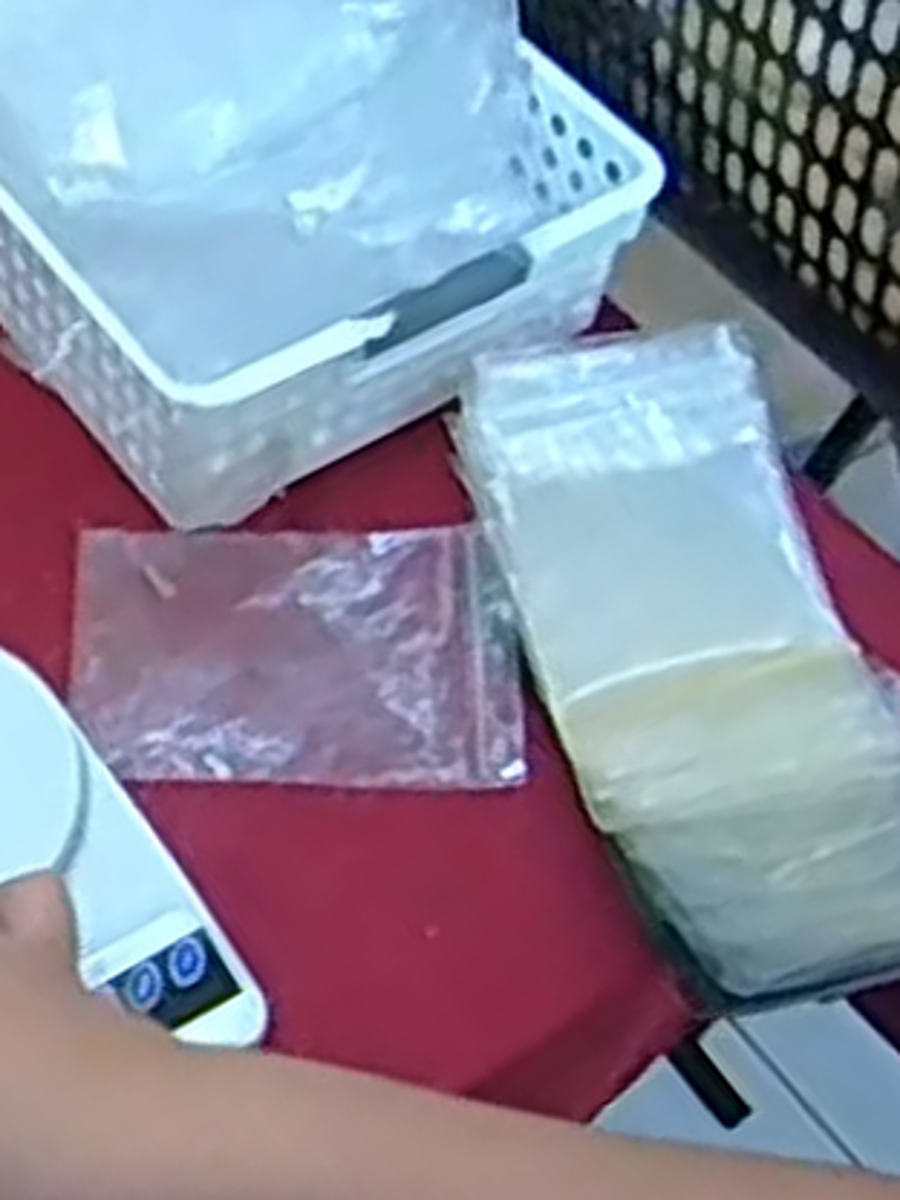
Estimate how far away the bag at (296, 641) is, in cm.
67.2
